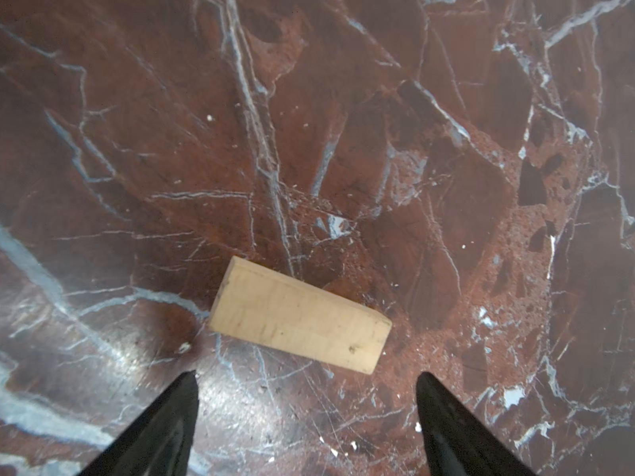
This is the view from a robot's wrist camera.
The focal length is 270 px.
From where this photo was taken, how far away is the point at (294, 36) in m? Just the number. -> 0.105
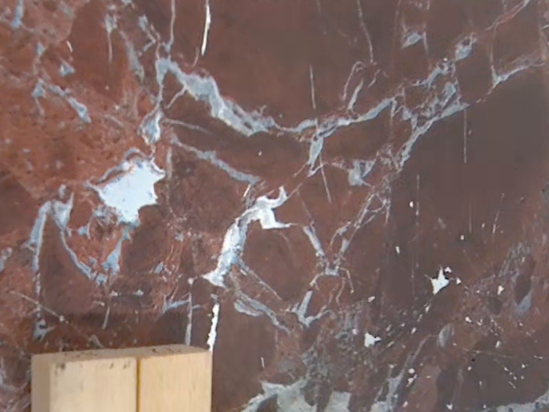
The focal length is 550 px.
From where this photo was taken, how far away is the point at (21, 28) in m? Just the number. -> 0.136
